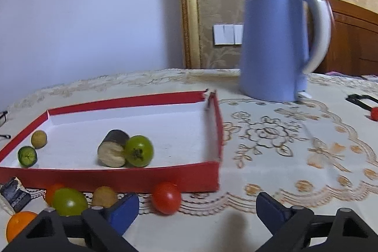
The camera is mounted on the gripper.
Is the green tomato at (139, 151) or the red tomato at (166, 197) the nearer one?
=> Out of the green tomato at (139, 151) and the red tomato at (166, 197), closest to the camera is the red tomato.
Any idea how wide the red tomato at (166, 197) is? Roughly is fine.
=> Edge to edge, the red tomato at (166, 197) spans 25 millimeters.
